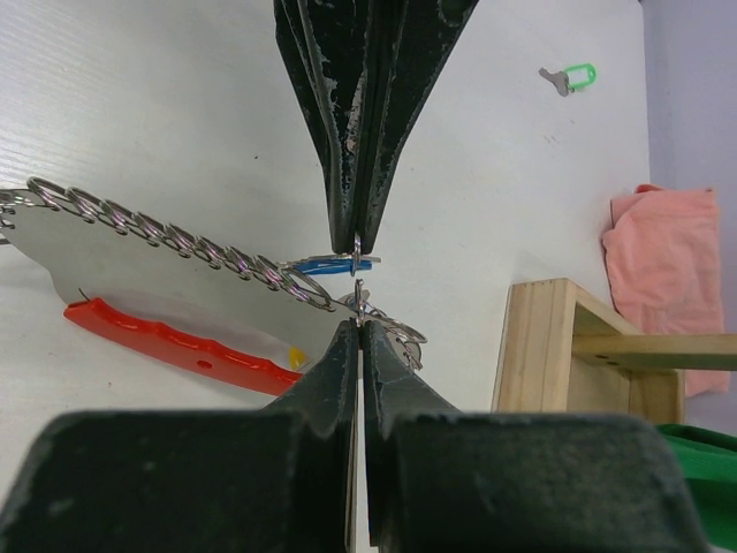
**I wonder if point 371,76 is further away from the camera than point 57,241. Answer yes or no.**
No.

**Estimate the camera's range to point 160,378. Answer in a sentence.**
Measured from the camera, point 160,378 is 8 inches away.

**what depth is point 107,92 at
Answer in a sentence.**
The camera sees point 107,92 at a depth of 8 inches.

